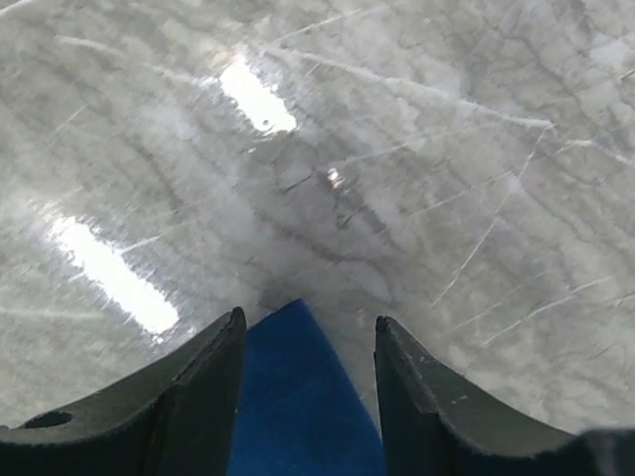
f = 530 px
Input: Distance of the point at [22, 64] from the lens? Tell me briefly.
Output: Somewhere near 15.6 cm.
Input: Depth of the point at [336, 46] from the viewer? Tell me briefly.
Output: I'd say 16.1 cm.
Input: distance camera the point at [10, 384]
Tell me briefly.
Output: Approximately 16.8 cm.
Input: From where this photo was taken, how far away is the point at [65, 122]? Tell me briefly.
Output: Its depth is about 15.9 cm.
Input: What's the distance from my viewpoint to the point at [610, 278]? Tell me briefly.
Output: It's 17.6 cm away.
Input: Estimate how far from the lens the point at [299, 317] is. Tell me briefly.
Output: The camera is 17.0 cm from the point at [299, 317].
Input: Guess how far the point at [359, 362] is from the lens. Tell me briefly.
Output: Around 17.4 cm.
